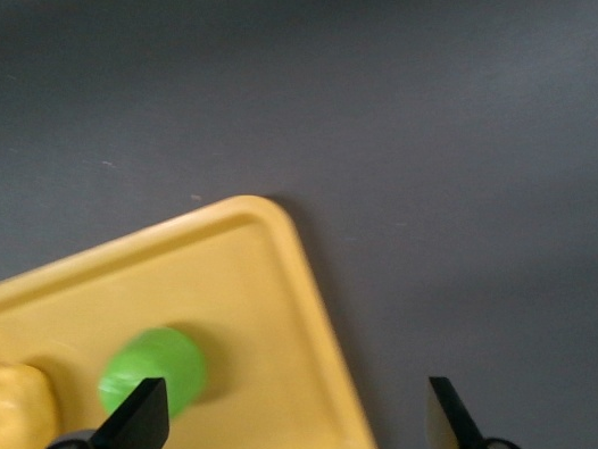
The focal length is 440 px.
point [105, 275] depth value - 38.7 cm
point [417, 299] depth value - 36.3 cm
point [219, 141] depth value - 37.0 cm
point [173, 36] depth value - 36.7 cm
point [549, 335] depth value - 35.4 cm
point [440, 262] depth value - 35.8 cm
